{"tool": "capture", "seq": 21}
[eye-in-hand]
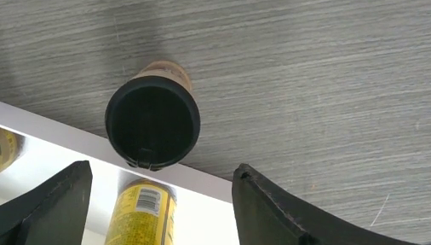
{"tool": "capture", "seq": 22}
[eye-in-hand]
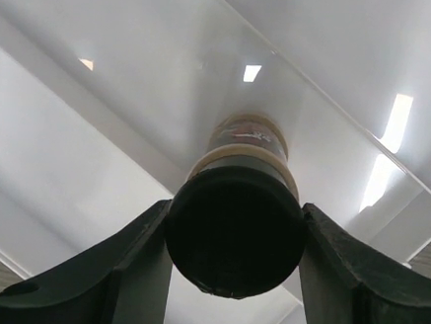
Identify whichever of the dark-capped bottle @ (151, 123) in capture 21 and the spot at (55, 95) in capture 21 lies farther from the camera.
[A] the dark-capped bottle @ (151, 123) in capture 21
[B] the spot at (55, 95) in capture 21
[B]
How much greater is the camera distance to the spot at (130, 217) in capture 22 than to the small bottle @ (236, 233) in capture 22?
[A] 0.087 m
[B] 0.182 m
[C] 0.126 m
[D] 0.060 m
[C]
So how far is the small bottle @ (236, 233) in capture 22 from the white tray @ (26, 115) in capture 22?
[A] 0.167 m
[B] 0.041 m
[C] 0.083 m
[A]
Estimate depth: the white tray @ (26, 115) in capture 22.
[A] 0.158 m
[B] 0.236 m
[B]
